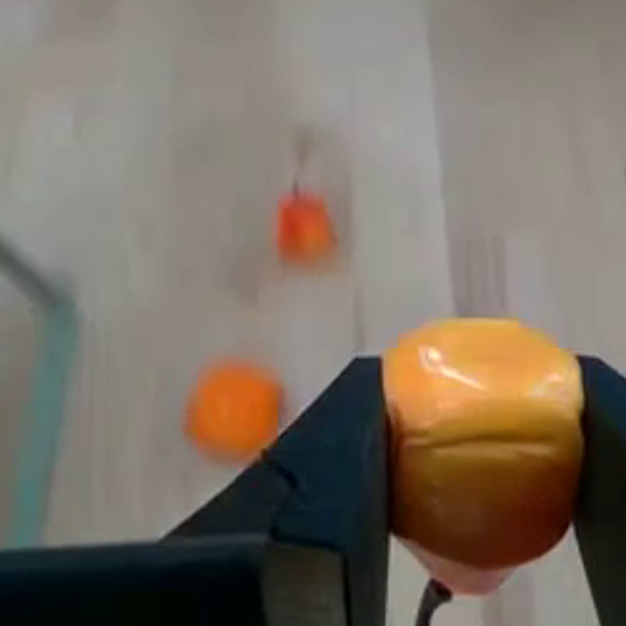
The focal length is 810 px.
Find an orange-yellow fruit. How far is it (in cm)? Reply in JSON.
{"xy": [477, 444], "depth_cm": 9.1}
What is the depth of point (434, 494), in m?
0.092
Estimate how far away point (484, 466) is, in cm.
9.1
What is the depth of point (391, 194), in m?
0.422
